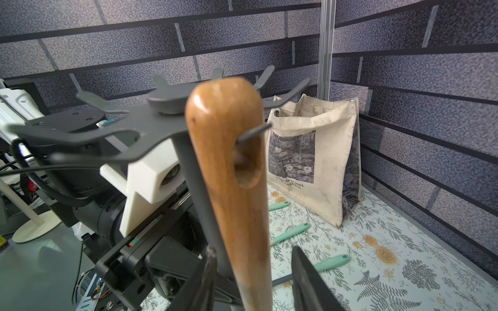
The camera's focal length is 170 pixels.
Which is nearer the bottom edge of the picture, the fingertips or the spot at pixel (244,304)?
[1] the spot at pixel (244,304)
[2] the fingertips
1

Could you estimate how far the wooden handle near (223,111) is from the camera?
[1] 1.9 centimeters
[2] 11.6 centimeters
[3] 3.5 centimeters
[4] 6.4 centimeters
4

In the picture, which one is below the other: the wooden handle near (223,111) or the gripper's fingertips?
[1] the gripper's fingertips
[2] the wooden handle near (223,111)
1

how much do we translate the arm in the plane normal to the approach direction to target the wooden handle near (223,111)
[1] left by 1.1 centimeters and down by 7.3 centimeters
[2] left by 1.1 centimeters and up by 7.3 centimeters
2

